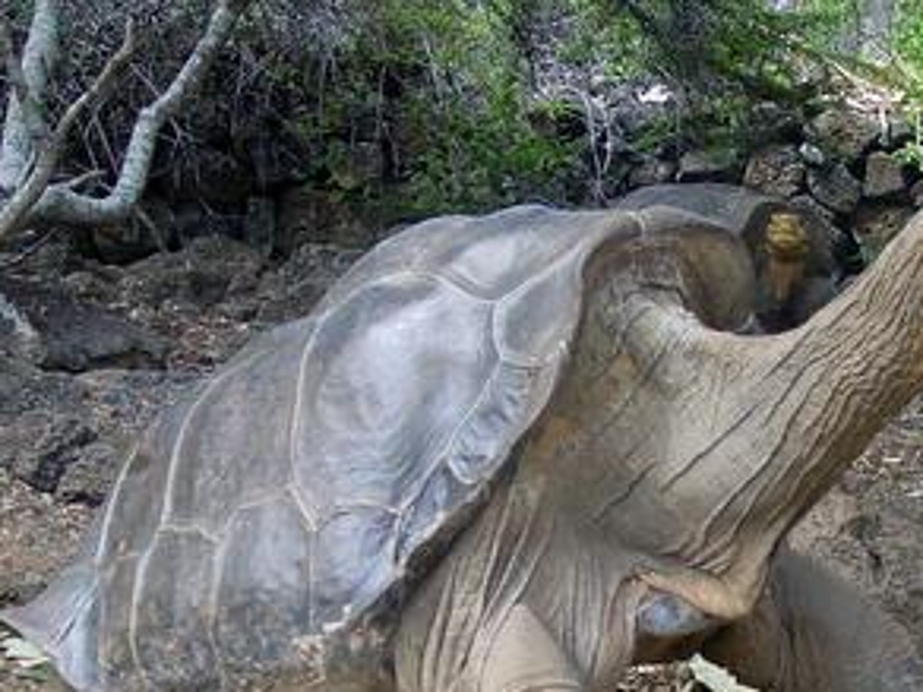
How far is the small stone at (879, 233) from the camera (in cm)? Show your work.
Edge pixels: (913, 206), (863, 261)
Actual size: about 26.2 cm
Size in the image = sqrt((913 - 863)^2 + (261 - 206)^2) = 74 px
Focal length: about 2110 px
Distance from the camera = focal length * actual size / size in the image = 2110 * 26.2 / 74 = 747.1 cm
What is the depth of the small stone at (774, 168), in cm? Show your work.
Edge pixels: (743, 172), (806, 172)
Actual size: about 22.7 cm
Size in the image = 806 - 743 = 63 px
Distance from the camera = focal length * actual size / size in the image = 2110 * 22.7 / 63 = 760.3 cm
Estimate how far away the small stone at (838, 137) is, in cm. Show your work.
Edge pixels: (804, 132), (881, 132)
Actual size: about 27.5 cm
Size in the image = 881 - 804 = 77 px
Distance from the camera = focal length * actual size / size in the image = 2110 * 27.5 / 77 = 753.6 cm
